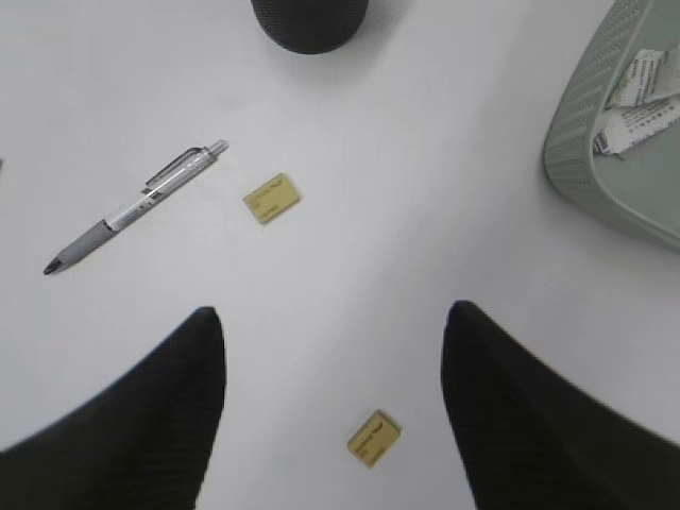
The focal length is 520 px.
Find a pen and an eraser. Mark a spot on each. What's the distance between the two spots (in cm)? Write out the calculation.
Pen: pixel (187, 165), depth ≈ 34.6 cm
Eraser: pixel (277, 196), depth ≈ 34.5 cm
Offset across the image ≈ 6.3 cm
Depth offset = 34.6 - 34.5 = 0.1 cm
Distance = √(offset across the image² + depth offset²) = √(6.3² + 0.1²) = 6.3 cm
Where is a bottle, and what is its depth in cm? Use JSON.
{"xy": [308, 27], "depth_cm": 31.4}
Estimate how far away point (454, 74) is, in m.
0.354
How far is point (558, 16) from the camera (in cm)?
35.4
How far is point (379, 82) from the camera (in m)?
0.353
